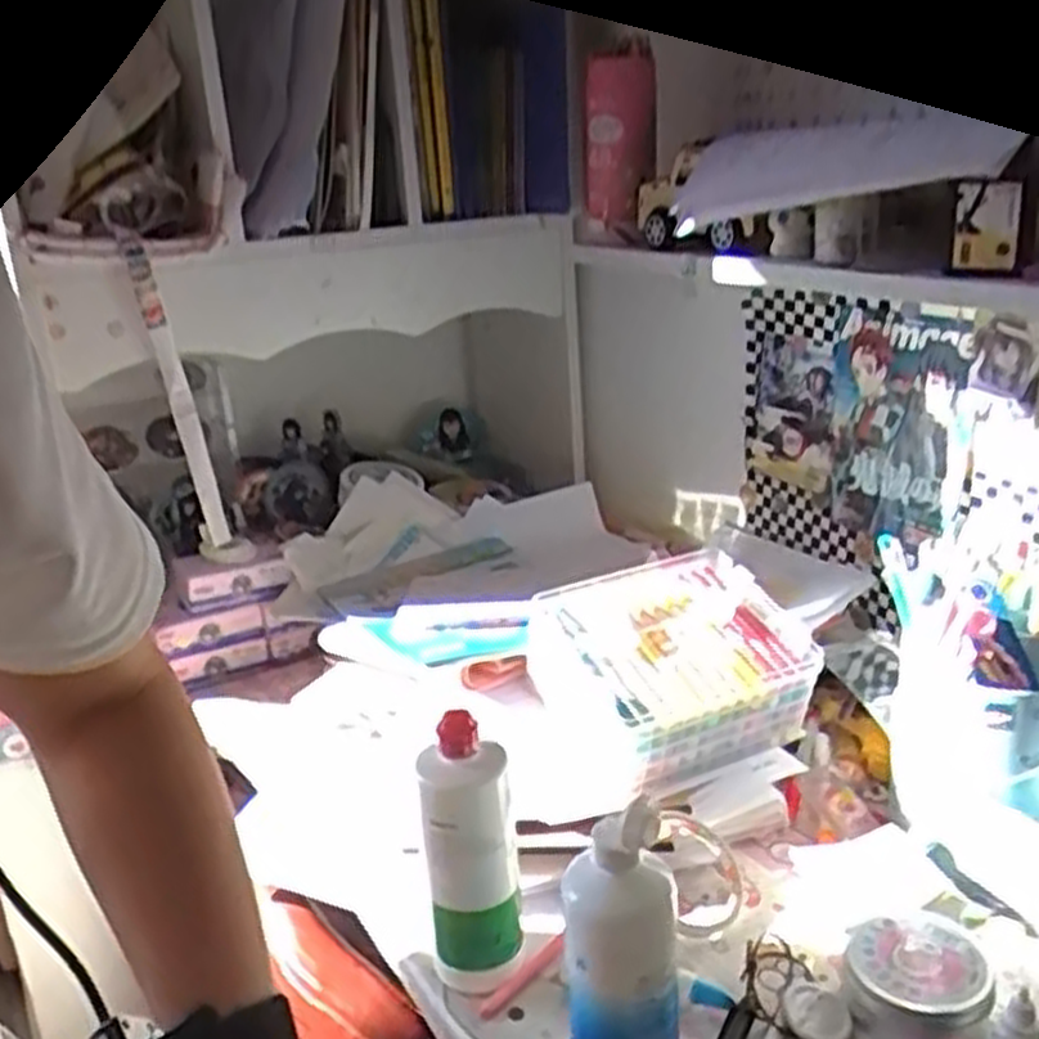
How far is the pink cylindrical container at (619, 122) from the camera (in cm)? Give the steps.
Edge pixels: (628, 39), (627, 227)
Actual size: about 17.4 cm
Size in the image = sqrt((628 - 627)^2 + (227 - 39)^2) = 188 px
Focal length: about 1020 px
Depth = focal length * actual size / size in the image = 1020 * 17.4 / 188 = 94.4 cm
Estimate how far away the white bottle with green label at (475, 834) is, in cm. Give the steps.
Edge pixels: (453, 708), (484, 993)
Actual size: about 17.4 cm
Size in the image = sqrt((484 - 453)^2 + (993 - 708)^2) = 287 px
Depth = focal length * actual size / size in the image = 1020 * 17.4 / 287 = 61.8 cm
